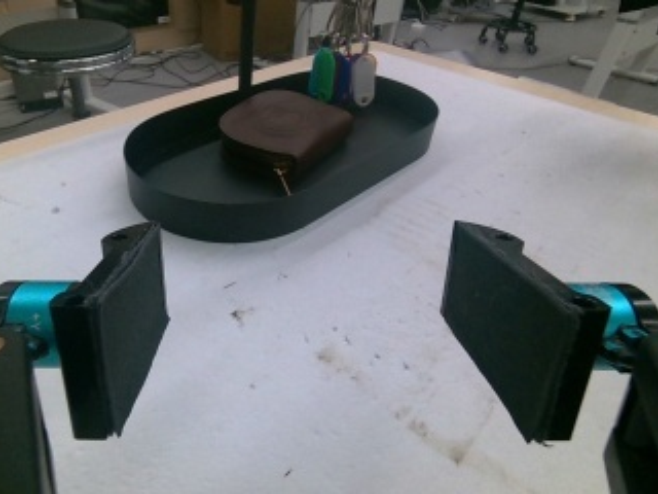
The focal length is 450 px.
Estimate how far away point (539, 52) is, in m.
3.008
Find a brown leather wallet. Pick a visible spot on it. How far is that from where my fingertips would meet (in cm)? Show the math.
Where the fingertips would meet: at (303, 276), depth ~ 11.4 cm
Brown leather wallet: at (284, 128), depth ~ 35.0 cm
Forward = object depth - fingertip depth = 35.0 - 11.4 = 23.6 cm
Right of the fingertips ~ 0.5 cm
Down from the fingertips ~ -10.0 cm
Total distance = sqrt(forward**2 + right**2 + down**2) = sqrt(23.6**2 + 0.5**2 + (-10.0)**2) = 25.6 cm
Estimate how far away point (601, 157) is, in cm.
40.2
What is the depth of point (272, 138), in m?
0.339
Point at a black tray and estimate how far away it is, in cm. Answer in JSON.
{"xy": [233, 213], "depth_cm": 26.9}
